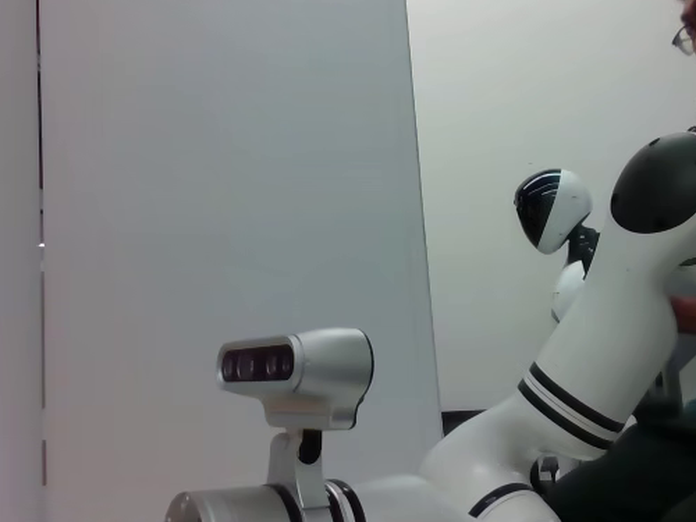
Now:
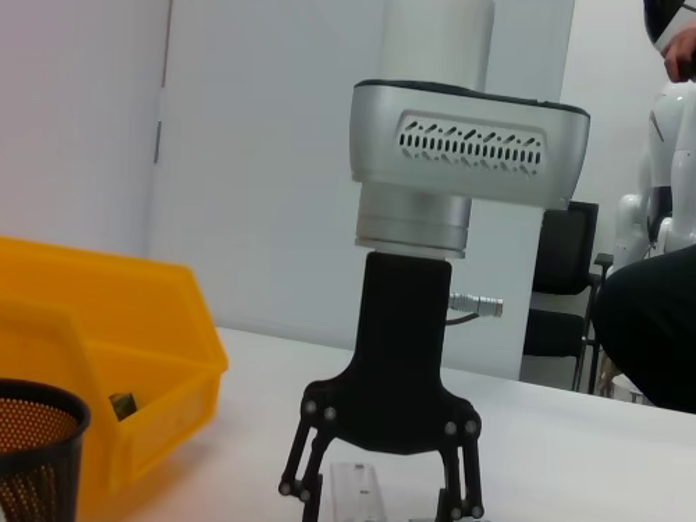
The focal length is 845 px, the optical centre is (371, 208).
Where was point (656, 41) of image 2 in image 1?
[537, 245]
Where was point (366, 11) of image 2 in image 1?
[237, 278]
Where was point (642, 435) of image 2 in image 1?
out of view
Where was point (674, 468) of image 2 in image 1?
out of view
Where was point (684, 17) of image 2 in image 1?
[558, 217]
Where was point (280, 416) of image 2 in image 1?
out of view
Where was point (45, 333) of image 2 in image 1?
out of view
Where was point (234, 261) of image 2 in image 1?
out of view
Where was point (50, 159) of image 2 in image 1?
out of view
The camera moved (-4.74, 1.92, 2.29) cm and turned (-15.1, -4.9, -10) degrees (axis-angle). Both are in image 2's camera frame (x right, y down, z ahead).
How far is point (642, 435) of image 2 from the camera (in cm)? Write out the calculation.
Match in image 1: out of view, so can't triangulate
Depth by eye ≈ 70.8 cm
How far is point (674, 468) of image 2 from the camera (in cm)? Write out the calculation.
Match in image 1: out of view, so can't triangulate
Depth by eye ≈ 64.3 cm
